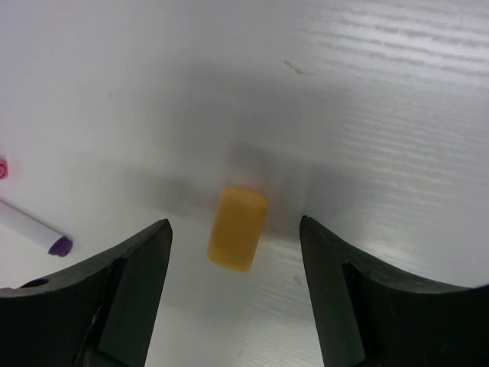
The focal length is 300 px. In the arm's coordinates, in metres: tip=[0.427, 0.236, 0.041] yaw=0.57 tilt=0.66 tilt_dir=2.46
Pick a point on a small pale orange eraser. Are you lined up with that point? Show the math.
Small pale orange eraser: pixel (243, 206)
Going straight down, the gripper lands at: (235, 224)
Error right in the image ≈ 0.003 m
Error up in the image ≈ 0.009 m
Image right, in the arm's axes = (cos(yaw), sin(yaw)) = (cos(0.57), sin(0.57)) = (0.842, 0.540)
Image up, in the arm's axes = (-sin(yaw), cos(yaw)) = (-0.540, 0.842)
Move = error right × image right + error up × image up = 0.003 × (0.842, 0.540) + 0.009 × (-0.540, 0.842) = (-0.002, 0.009) m
New position = tip + move = (0.427, 0.236) + (-0.002, 0.009) = (0.425, 0.245) m
Length of the move = √((-0.002)² + 0.009²) = 0.009 m
Lined up (within 0.02 m)? 0.009 < 0.02, so yes
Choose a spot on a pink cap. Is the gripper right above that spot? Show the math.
Pink cap: pixel (4, 168)
Going straight down, the gripper lands at: (235, 224)
Error right in the image ≈ -0.148 m
Error up in the image ≈ 0.023 m
Image right, in the arm's axes = (cos(yaw), sin(yaw)) = (cos(0.57), sin(0.57)) = (0.842, 0.540)
Image up, in the arm's axes = (-sin(yaw), cos(yaw)) = (-0.540, 0.842)
Move = error right × image right + error up × image up = -0.148 × (0.842, 0.540) + 0.023 × (-0.540, 0.842) = (-0.137, -0.061) m
New position = tip + move = (0.427, 0.236) + (-0.137, -0.061) = (0.290, 0.175) m
Length of the move = √((-0.137)² + (-0.061)²) = 0.150 m
Lined up (within 0.02 m)? 0.150 ≥ 0.02, so no
